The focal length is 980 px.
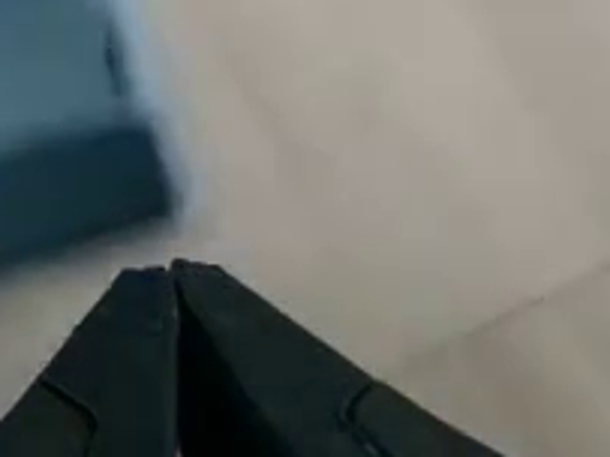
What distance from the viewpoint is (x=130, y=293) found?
0.318 feet

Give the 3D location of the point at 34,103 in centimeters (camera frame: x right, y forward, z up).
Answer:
(-3.3, 11.6, 1.5)

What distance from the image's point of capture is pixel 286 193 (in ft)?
0.398

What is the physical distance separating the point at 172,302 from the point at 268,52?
42 millimetres

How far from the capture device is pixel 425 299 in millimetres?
121

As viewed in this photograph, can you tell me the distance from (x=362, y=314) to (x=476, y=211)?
1.9 centimetres

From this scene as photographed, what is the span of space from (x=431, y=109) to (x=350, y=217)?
17 mm

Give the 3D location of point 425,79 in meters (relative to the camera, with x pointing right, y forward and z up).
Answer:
(0.014, 0.127, 0.019)

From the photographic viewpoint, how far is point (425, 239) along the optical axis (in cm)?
12.3

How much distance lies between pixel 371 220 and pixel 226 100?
0.023 meters

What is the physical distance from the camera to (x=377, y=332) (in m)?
0.120

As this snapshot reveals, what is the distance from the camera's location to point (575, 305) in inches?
4.87

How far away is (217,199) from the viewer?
120 mm

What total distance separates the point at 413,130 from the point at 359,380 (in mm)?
51

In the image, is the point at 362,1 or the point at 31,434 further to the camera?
the point at 362,1

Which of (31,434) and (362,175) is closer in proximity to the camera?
(31,434)

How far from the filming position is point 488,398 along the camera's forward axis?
4.73 inches

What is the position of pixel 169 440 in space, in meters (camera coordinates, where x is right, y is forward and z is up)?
(-0.010, 0.069, -0.015)

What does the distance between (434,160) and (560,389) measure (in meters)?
0.029

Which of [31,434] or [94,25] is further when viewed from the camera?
[94,25]

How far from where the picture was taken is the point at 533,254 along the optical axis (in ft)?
0.408
